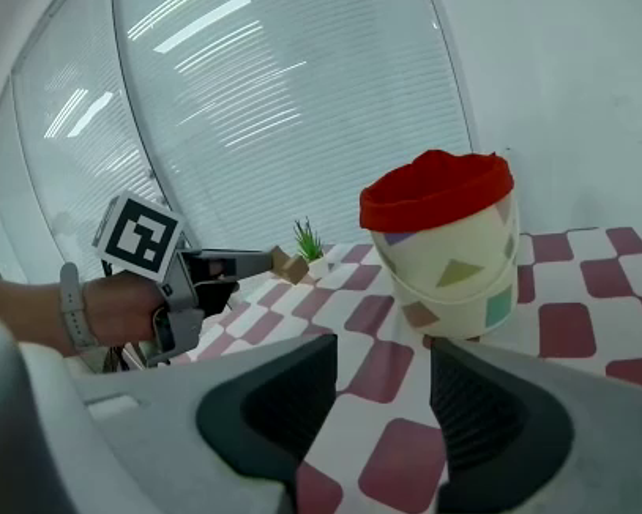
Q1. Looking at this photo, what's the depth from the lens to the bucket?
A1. 7.9 in.

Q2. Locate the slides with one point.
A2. I'd need a view that shows the slides, and this one doesn't.

